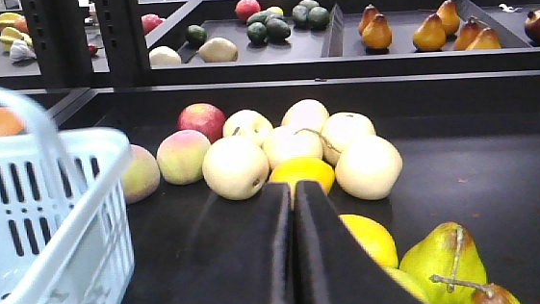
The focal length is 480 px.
### What move in the plane perpendicular to the gripper's axis makes the tool tip face the lemon at pixel (372, 237) head-on? Roughly is fine.
right by 82 mm, down by 214 mm

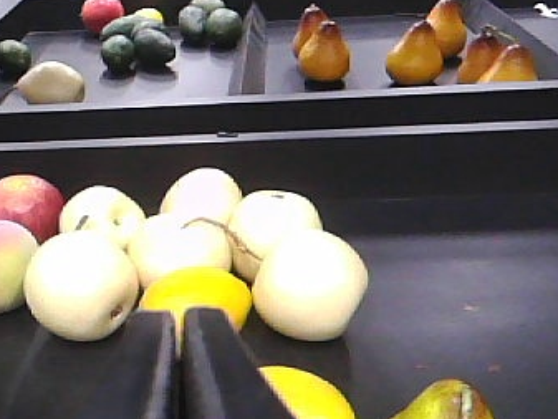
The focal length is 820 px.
### What move in the plane perpendicular to the gripper's axis makes the tool tip face the lemon at pixel (317, 404) head-on? Roughly is fine.
right by 82 mm, down by 214 mm

